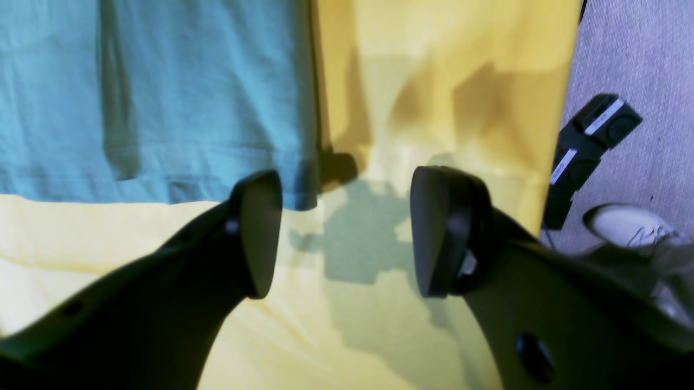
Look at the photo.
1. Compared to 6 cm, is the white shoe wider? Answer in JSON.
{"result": true}
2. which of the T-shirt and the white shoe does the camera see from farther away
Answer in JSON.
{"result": "white shoe"}
